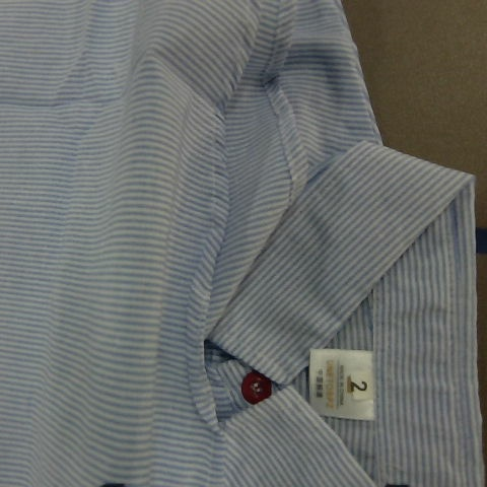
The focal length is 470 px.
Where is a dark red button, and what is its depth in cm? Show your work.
Pixel: (257, 386)
Endpoints: (242, 393), (269, 379)
Size in pixels = √((269 − 242)² + (393 − 379)²) = 30 px
Actual size ≈ 1.2 cm
Depth = focal length × actual size ÷ size in pixels = 470 × 1.2 ÷ 30 = 18.8 cm
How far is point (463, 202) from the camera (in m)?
0.178
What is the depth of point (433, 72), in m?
0.193
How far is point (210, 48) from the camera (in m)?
0.190
